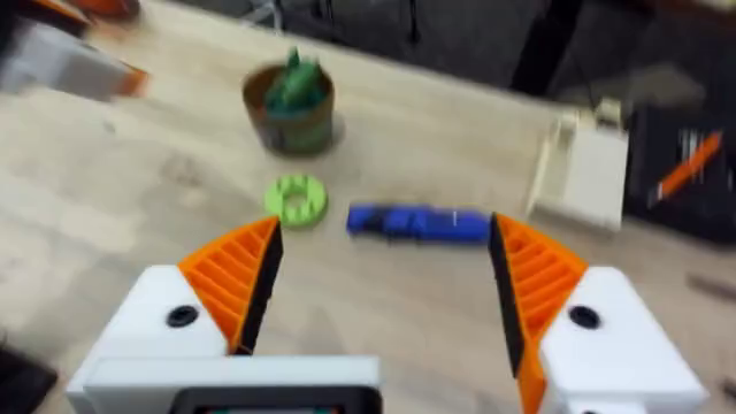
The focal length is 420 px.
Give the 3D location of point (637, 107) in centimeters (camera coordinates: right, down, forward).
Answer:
(42.3, -14.8, 67.3)

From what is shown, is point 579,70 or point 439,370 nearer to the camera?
point 439,370

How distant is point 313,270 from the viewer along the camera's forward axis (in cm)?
56.7

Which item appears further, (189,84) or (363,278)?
(189,84)

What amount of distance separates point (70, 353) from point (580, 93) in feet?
6.757

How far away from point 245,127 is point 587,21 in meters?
2.493

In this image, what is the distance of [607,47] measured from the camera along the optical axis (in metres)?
2.337

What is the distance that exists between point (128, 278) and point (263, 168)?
24.4 cm

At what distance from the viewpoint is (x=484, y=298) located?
1.794 feet

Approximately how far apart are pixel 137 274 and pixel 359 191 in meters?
0.326

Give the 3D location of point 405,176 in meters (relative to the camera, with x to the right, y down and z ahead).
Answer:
(0.051, -0.037, 0.663)

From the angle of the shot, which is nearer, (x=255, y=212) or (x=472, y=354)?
(x=472, y=354)

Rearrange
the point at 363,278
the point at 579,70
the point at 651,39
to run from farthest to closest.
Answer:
1. the point at 651,39
2. the point at 579,70
3. the point at 363,278

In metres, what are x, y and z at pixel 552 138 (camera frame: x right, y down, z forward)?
(0.288, -0.099, 0.676)

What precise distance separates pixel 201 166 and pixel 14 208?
0.885ft

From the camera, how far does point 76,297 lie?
1.783 feet

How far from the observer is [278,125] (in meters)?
0.604

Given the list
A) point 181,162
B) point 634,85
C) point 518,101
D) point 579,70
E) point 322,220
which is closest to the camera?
point 322,220

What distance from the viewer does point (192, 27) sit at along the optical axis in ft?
2.969

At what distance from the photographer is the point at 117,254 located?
579mm

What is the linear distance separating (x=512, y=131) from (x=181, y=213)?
0.550 m

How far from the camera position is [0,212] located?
2.023 feet

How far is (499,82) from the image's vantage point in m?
2.133
